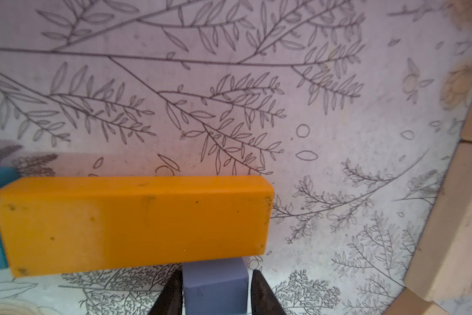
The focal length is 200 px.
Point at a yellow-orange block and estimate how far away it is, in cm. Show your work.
Pixel: (132, 223)
Opposite edges: (131, 177), (139, 266)
Size in pixels = √((139 − 131)² + (266 − 177)²) = 89 px
Physical size ≈ 3.1 cm
Distance = focal length × physical size ÷ size in pixels = 200 × 3.1 ÷ 89 = 7.0 cm
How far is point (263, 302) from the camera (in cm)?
7.2
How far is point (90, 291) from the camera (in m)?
0.086
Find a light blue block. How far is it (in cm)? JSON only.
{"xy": [215, 300], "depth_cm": 8.1}
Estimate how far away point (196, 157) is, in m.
0.078
